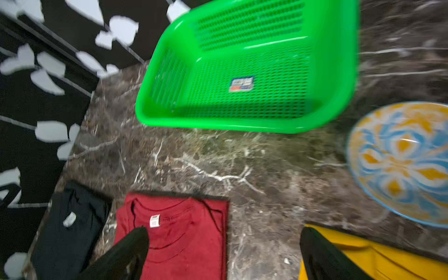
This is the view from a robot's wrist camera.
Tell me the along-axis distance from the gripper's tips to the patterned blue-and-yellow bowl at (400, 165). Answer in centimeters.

10.4

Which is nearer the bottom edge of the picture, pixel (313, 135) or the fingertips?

the fingertips

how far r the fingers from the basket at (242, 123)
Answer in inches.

5.9

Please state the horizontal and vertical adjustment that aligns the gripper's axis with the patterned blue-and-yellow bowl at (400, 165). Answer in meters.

0.224 to the right, 0.023 down

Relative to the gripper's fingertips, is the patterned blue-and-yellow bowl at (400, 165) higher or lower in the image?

higher

